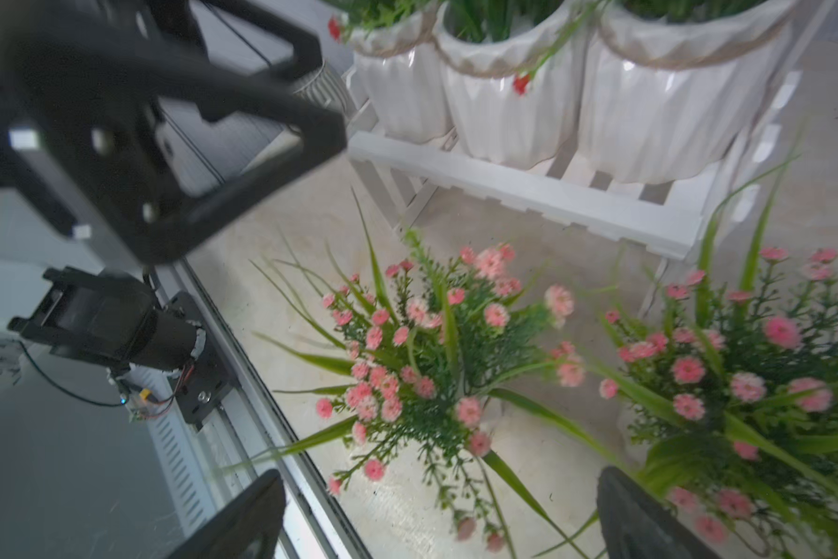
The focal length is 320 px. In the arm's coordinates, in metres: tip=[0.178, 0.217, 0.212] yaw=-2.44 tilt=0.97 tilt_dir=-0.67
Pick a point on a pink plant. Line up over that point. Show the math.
Pink plant: at (780, 329)
Going straight down, the gripper lands at: (513, 470)
Gap right in the picture ~ 0.134 m
Gap up in the picture ~ 0.052 m
Picture right, in the arm's axes = (cos(yaw), sin(yaw)) = (cos(-2.44), sin(-2.44)) = (-0.764, -0.645)
Picture up, in the arm's axes = (-sin(yaw), cos(yaw)) = (0.645, -0.764)
Move = gap right * picture right + gap up * picture up = 0.134 * (-0.764, -0.645) + 0.052 * (0.645, -0.764) = (-0.069, -0.126) m
New position = tip + move = (0.178, 0.217) + (-0.069, -0.126) = (0.109, 0.091) m
Length of the move = sqrt((-0.069)**2 + (-0.126)**2) = 0.144 m
Already lined up (within 0.02 m)? 0.144 >= 0.02, so no
